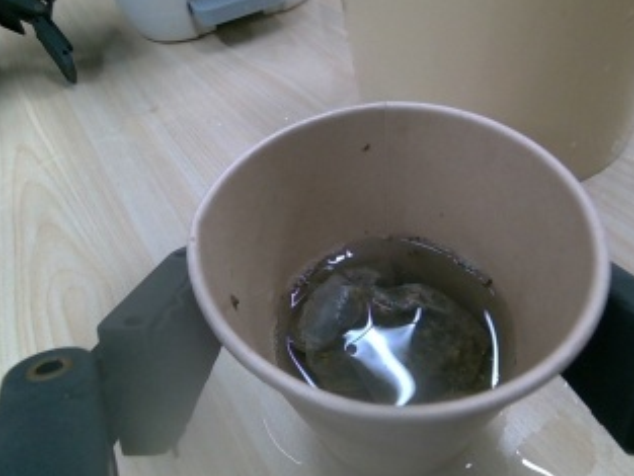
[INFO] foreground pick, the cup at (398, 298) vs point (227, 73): The cup at (398, 298)
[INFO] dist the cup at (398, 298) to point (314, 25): 29.5 cm
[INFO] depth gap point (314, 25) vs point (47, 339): 15.7 cm
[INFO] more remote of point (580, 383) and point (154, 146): Point (154, 146)
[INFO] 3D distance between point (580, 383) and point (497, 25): 11.0 cm
